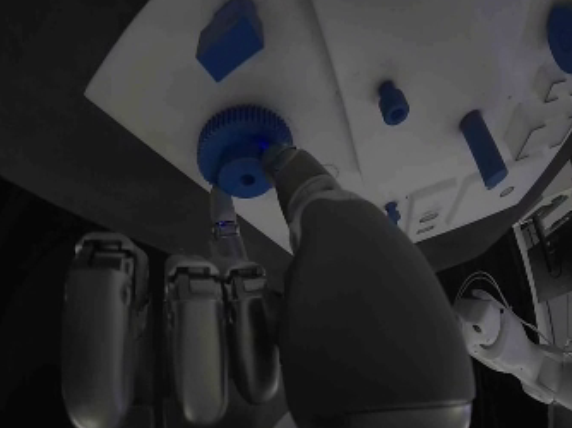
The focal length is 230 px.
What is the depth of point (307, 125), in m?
0.135
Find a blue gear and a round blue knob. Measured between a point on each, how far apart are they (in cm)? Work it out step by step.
Blue gear: pixel (233, 144), depth ≈ 12.4 cm
Round blue knob: pixel (393, 101), depth ≈ 9.2 cm
Difference across the image ≈ 7.9 cm
Depth difference = 12.4 − 9.2 = 3.2 cm
Total distance = √(difference across the image² + depth difference²) = √(7.9² + 3.2²) = 8.5 cm
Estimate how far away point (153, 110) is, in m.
0.111
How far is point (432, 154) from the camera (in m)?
0.145
